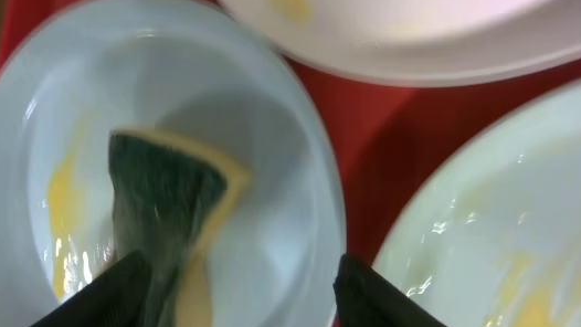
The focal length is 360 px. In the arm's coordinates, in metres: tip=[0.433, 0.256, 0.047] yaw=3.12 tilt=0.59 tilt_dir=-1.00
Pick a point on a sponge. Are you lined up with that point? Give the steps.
Sponge: at (180, 183)
Spot straight below the gripper: (285, 234)
Gap right in the image ≈ -0.030 m
Gap up in the image ≈ 0.021 m
Image right, in the arm's axes = (cos(yaw), sin(yaw)) = (cos(3.12), sin(3.12)) = (-1.000, 0.022)
Image up, in the arm's axes = (-sin(yaw), cos(yaw)) = (-0.022, -1.000)
Move = gap right · image right + gap up · image up = -0.030 · (-1.000, 0.022) + 0.021 · (-0.022, -1.000) = (0.030, -0.022) m
Target = tip + move = (0.433, 0.256) + (0.030, -0.022) = (0.463, 0.234) m
Length of the move = √(0.030² + (-0.022)²) = 0.037 m
Lined up (within 0.02 m)? 0.037 ≥ 0.02, so no
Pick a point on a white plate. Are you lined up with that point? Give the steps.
White plate: at (140, 59)
Spot straight below the gripper: (285, 234)
Gap right in the image ≈ -0.070 m
Gap up in the image ≈ 0.078 m
Image right, in the arm's axes = (cos(yaw), sin(yaw)) = (cos(3.12), sin(3.12)) = (-1.000, 0.022)
Image up, in the arm's axes = (-sin(yaw), cos(yaw)) = (-0.022, -1.000)
Move = gap right · image right + gap up · image up = -0.070 · (-1.000, 0.022) + 0.078 · (-0.022, -1.000) = (0.068, -0.080) m
Target = tip + move = (0.433, 0.256) + (0.068, -0.080) = (0.501, 0.176) m
Length of the move = √(0.068² + (-0.080)²) = 0.105 m
Lined up (within 0.02 m)? 0.105 ≥ 0.02, so no
